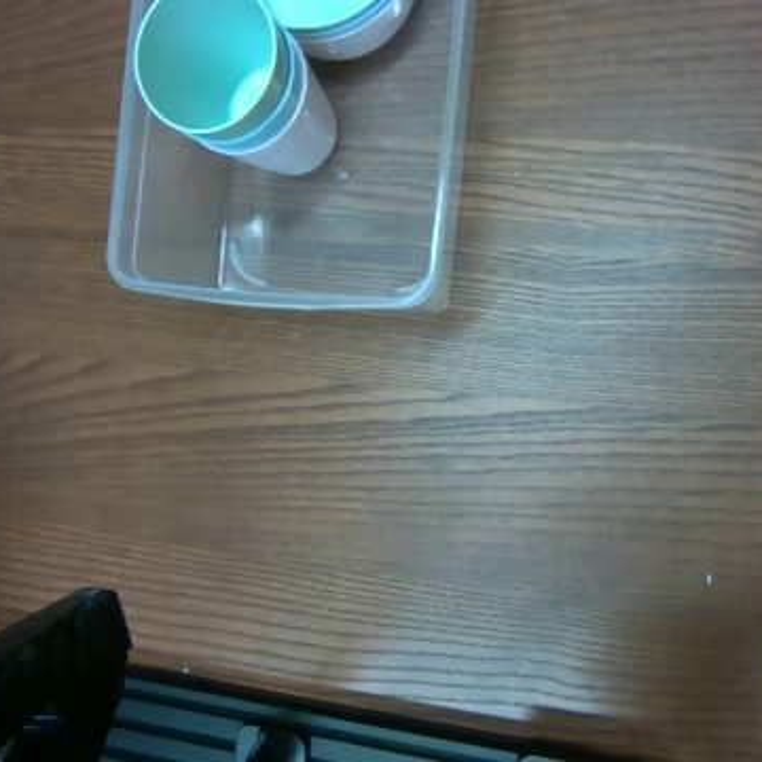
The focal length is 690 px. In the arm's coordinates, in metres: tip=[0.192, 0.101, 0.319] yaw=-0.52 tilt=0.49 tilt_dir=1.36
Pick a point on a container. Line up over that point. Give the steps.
Container: pixel (242, 236)
Going straight down, the gripper lands at: (529, 453)
Error right in the image ≈ -0.192 m
Error up in the image ≈ 0.142 m
Image right, in the arm's axes = (cos(yaw), sin(yaw)) = (cos(-0.52), sin(-0.52)) = (0.868, -0.497)
Image up, in the arm's axes = (-sin(yaw), cos(yaw)) = (0.497, 0.868)
Move = error right × image right + error up × image up = -0.192 × (0.868, -0.497) + 0.142 × (0.497, 0.868) = (-0.096, 0.219) m
New position = tip + move = (0.192, 0.101) + (-0.096, 0.219) = (0.096, 0.320) m
Distance to move = √((-0.096)² + 0.219²) = 0.239 m
Already lined up (within 0.02 m)? 0.239 ≥ 0.02, so no
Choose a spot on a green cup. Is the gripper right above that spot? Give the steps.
Green cup: pixel (208, 56)
Going straight down, the gripper lands at: (529, 453)
Error right in the image ≈ -0.168 m
Error up in the image ≈ 0.217 m
Image right, in the arm's axes = (cos(yaw), sin(yaw)) = (cos(-0.52), sin(-0.52)) = (0.868, -0.497)
Image up, in the arm's axes = (-sin(yaw), cos(yaw)) = (0.497, 0.868)
Move = error right × image right + error up × image up = -0.168 × (0.868, -0.497) + 0.217 × (0.497, 0.868) = (-0.038, 0.272) m
New position = tip + move = (0.192, 0.101) + (-0.038, 0.272) = (0.154, 0.373) m
Distance to move = √((-0.038)² + 0.272²) = 0.275 m
Lined up (within 0.02 m)? 0.275 ≥ 0.02, so no
